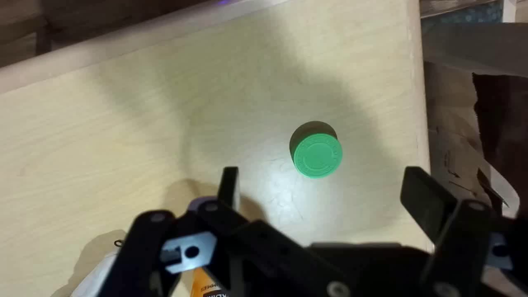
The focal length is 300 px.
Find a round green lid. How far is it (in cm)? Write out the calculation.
Position in the image: (318, 152)
Opposite edges: (293, 155), (342, 155)
Size in pixels = 342 − 293 = 49 px
Physical size ≈ 6.9 cm
Distance = focal length × physical size ÷ size in pixels = 300 × 6.9 ÷ 49 = 42.2 cm
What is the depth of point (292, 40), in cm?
37.2
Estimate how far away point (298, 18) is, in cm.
36.3
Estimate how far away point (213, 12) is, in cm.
35.1
